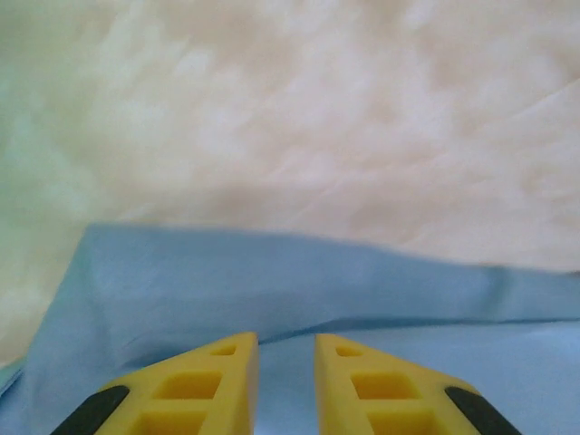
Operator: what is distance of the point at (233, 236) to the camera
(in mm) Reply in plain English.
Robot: The estimated depth of the point at (233, 236) from the camera is 167 millimetres.
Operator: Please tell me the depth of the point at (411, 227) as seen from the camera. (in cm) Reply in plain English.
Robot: The point at (411, 227) is at a depth of 19.3 centimetres.
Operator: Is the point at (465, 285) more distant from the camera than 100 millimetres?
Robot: yes
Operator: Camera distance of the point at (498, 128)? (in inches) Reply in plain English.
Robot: The camera is separated from the point at (498, 128) by 8.2 inches.
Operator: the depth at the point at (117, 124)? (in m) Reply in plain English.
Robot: Measured from the camera, the point at (117, 124) is 0.177 metres away.
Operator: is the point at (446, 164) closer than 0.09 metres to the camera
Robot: no
